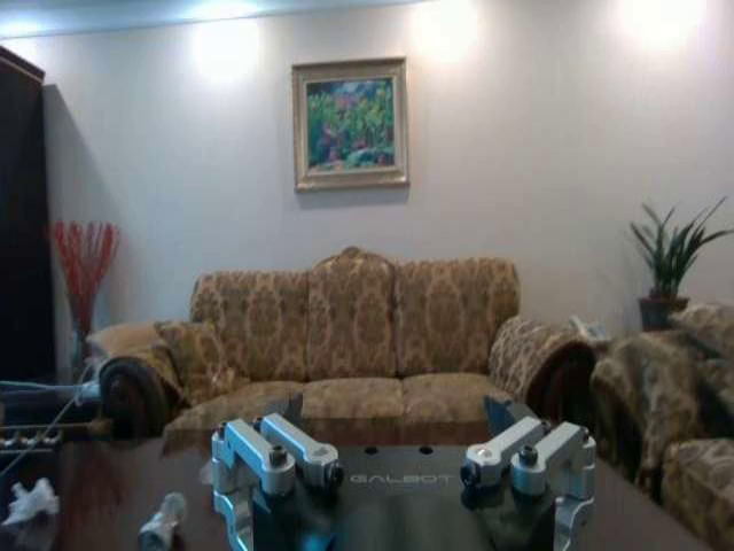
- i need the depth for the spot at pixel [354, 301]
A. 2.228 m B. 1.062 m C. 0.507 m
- A
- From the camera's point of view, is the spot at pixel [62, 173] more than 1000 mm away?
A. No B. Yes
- B
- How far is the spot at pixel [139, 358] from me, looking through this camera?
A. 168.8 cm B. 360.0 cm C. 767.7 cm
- A
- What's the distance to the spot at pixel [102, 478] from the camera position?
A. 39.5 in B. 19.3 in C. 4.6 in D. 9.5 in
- A
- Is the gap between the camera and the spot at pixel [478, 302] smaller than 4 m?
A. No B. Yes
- B
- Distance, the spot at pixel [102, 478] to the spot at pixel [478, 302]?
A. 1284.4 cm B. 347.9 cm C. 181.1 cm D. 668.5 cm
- C
